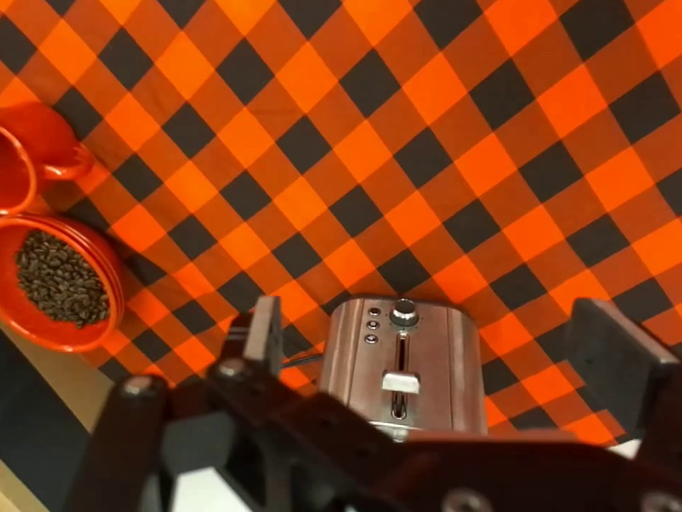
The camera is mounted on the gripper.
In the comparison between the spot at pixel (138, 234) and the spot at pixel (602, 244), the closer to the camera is the spot at pixel (602, 244).
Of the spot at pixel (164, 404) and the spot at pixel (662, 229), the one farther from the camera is the spot at pixel (662, 229).
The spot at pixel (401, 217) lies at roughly 49.4 cm from the camera.
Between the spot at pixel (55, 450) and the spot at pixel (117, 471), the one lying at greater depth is the spot at pixel (55, 450).
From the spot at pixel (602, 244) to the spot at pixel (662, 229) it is 4.8 cm.
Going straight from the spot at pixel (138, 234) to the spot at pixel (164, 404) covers 48.6 cm.
